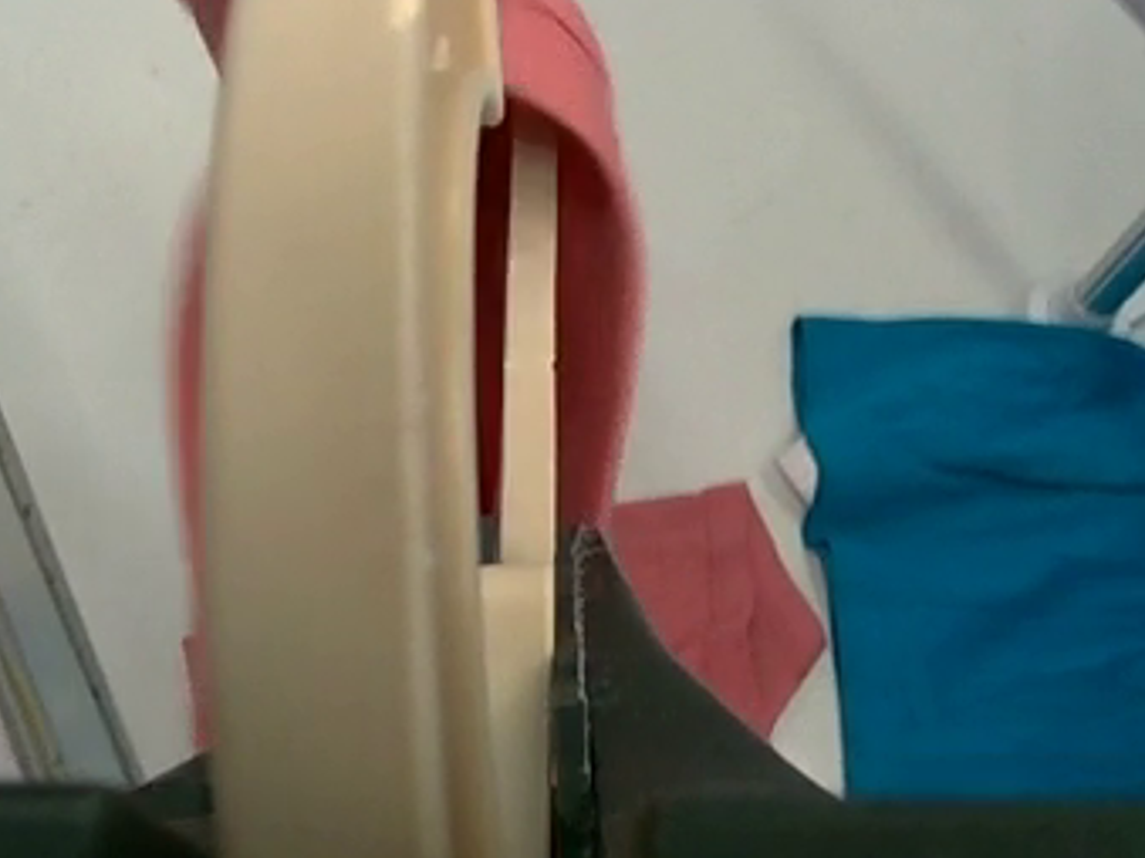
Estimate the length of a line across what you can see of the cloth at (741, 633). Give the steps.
Actual size ≈ 11.1 cm
Edges: (667, 499), (783, 709)
Apparent size = √((783 − 667)² + (709 − 499)²) = 240 px
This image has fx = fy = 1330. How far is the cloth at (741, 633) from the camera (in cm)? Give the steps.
Depth = focal length × actual size / apparent size = 1330 × 11.1 / 240 = 61.5 cm
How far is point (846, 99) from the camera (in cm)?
77.0
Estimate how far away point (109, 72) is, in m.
0.72
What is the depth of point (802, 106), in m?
0.76
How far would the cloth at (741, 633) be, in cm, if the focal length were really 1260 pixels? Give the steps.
Depth = focal length × actual size / apparent size = 1260 × 11.1 / 240 = 58.3 cm
